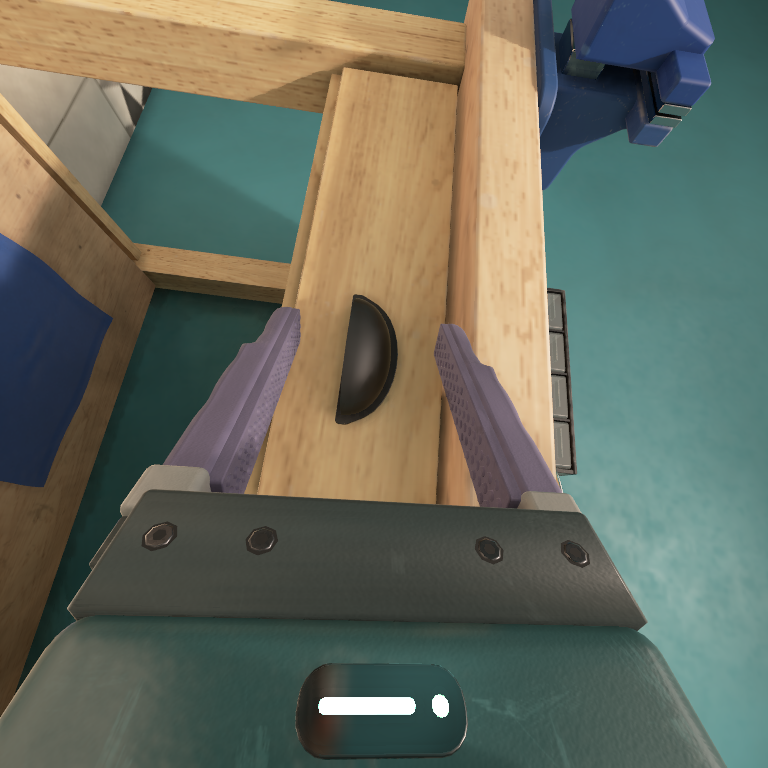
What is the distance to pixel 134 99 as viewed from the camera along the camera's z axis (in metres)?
1.01

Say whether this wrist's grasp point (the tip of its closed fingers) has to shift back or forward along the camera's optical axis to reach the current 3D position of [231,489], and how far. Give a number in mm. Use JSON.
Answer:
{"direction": "back", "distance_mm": 85}

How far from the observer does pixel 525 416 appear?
0.656 ft

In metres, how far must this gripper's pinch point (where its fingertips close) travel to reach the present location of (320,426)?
0.10

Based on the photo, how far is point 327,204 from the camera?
302mm

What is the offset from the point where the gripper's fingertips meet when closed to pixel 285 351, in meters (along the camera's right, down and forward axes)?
(-0.030, 0.012, -0.034)

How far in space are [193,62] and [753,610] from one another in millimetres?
1372

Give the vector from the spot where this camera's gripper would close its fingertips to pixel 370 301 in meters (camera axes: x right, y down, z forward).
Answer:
(-0.004, -0.040, 0.109)

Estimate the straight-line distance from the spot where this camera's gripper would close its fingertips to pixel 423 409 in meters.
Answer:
0.10

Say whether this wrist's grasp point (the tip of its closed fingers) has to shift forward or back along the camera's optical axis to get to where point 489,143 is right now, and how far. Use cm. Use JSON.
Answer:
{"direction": "forward", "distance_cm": 9.5}

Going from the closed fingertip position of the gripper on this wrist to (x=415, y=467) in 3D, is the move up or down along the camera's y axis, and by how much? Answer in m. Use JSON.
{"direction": "down", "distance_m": 0.082}

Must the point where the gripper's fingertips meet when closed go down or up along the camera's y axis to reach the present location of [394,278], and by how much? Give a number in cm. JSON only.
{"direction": "up", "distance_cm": 6.1}

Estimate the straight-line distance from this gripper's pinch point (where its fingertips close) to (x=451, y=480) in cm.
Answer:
11.3

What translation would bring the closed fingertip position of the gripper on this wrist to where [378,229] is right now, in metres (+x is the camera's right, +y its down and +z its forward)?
(0.002, -0.107, 0.132)

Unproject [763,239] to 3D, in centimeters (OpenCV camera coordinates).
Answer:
(118.5, -45.1, 109.3)

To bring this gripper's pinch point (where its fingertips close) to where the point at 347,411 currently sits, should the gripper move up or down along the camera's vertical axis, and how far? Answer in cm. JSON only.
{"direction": "down", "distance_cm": 4.4}

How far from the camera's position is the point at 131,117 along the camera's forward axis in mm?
1012

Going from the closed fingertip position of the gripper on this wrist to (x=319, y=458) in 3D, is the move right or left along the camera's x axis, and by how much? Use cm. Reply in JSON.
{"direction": "left", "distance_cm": 3.7}

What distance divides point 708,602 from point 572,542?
107.3 centimetres

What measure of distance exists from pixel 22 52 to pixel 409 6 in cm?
147.2
